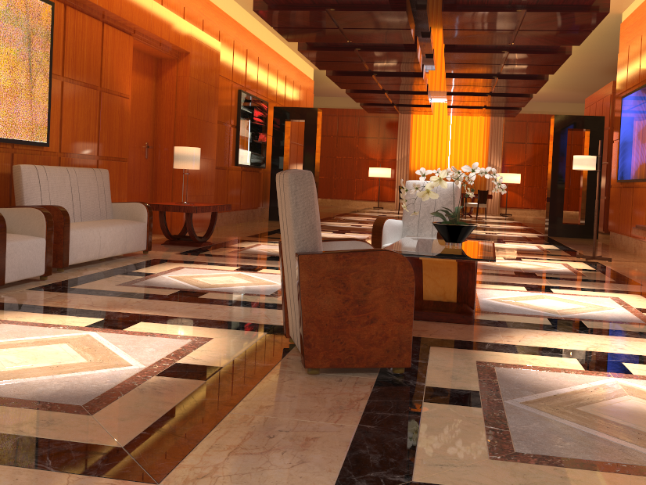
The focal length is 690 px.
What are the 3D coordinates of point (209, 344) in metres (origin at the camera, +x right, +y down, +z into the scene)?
(-0.62, 0.55, 3.81)

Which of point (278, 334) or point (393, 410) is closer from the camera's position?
point (393, 410)

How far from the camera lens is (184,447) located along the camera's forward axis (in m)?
2.38

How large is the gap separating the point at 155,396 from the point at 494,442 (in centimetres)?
136

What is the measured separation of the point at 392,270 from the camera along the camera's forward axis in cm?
328

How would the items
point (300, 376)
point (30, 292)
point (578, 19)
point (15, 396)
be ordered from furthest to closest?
point (578, 19) > point (30, 292) > point (300, 376) > point (15, 396)

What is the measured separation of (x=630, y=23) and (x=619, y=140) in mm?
1977

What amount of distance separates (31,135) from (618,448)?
236 inches

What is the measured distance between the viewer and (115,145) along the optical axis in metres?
8.49

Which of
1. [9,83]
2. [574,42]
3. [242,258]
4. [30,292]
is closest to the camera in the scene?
[30,292]

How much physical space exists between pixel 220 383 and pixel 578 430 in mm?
1496

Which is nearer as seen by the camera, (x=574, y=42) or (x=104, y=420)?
(x=104, y=420)

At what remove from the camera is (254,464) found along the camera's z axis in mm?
2266

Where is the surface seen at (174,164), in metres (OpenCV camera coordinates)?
(-1.90, -1.00, 8.86)

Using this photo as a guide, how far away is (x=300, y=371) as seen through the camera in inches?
132

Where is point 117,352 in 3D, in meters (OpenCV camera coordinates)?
(-1.04, 0.55, 3.57)

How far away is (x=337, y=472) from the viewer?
2232mm

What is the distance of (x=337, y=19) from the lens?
32.6 ft

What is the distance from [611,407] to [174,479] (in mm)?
1892

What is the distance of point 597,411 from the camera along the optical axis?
2939 mm

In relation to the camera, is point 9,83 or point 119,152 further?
point 119,152

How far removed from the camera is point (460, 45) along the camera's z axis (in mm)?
11804

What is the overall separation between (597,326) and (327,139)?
22.2 metres
